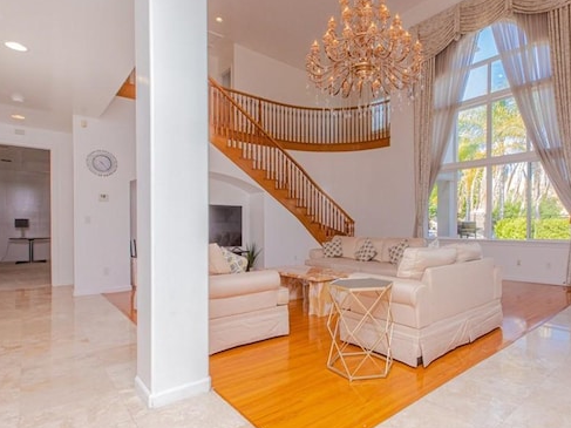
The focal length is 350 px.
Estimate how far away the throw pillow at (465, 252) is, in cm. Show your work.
Endpoints: (448, 244), (482, 255)
Real span ≈ 36.8 cm
Span in pixels = √((482 - 448)² + (255 - 244)²) = 36 px
Depth = focal length · real span / span in pixels = 350 · 36.8 / 36 = 357.8 cm
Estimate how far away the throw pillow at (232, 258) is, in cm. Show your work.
Endpoints: (226, 247), (238, 273)
Real span ≈ 28.4 cm
Span in pixels = √((238 - 226)² + (273 - 247)²) = 29 px
Depth = focal length · real span / span in pixels = 350 · 28.4 / 29 = 342.8 cm
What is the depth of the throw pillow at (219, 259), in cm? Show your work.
Endpoints: (215, 243), (215, 275)
Real span ≈ 30.1 cm
Span in pixels = 275 - 243 = 32 px
Depth = focal length · real span / span in pixels = 350 · 30.1 / 32 = 329.2 cm
